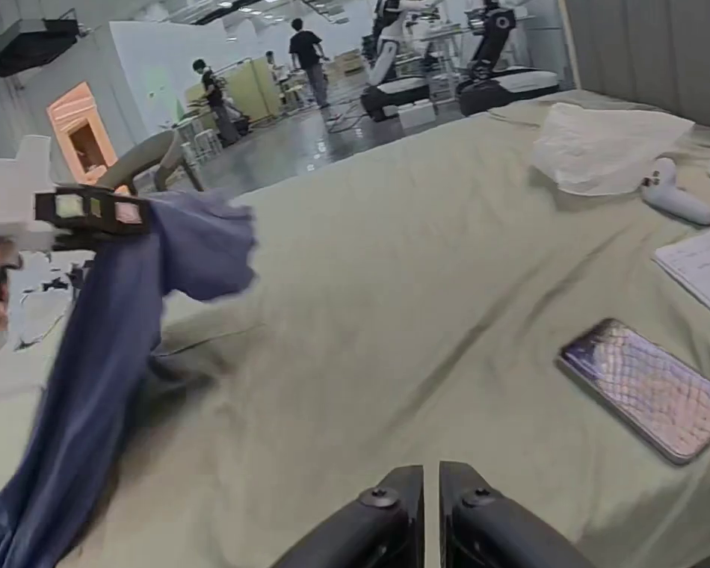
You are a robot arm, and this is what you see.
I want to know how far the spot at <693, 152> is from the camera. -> 53.8 cm, roughly.
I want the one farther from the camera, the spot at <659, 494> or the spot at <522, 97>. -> It's the spot at <522, 97>.
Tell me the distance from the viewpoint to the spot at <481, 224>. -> Approximately 58.3 cm.
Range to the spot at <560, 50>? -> It's 306.5 cm away.
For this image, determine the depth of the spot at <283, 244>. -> Around 77.9 cm.
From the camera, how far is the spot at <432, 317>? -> 44.9 cm or so.
